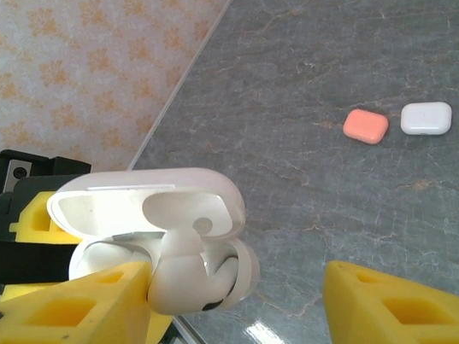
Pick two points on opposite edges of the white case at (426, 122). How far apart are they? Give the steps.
Actual size: about 4.3 cm
Edge pixels: (426, 102), (426, 134)
Size in the image = 134 - 102 = 32 px
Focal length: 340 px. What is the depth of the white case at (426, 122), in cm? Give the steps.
Depth = focal length * actual size / size in the image = 340 * 4.3 / 32 = 45.7 cm
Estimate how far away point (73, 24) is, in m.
0.656
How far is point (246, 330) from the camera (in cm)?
48.8
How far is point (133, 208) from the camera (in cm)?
9.8
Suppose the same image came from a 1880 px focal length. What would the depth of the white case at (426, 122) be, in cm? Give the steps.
Depth = focal length * actual size / size in the image = 1880 * 4.3 / 32 = 252.6 cm
